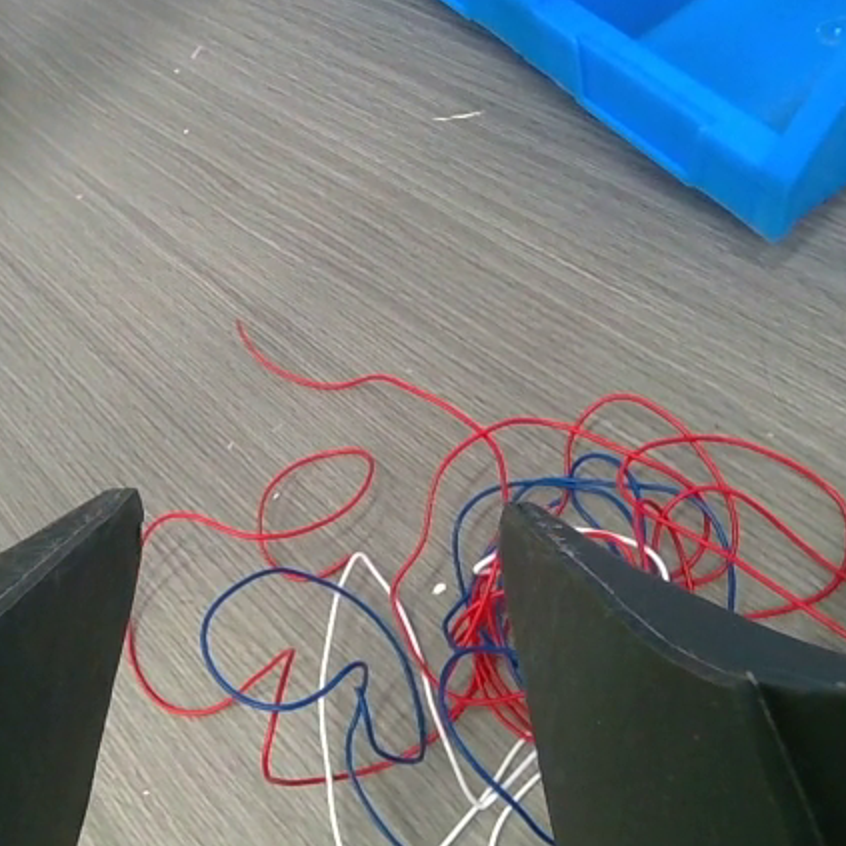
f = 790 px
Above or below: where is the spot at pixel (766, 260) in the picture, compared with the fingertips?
above
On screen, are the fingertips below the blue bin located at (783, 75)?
yes
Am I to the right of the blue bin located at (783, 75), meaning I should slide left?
no
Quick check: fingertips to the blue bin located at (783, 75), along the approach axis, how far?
~25.9 cm
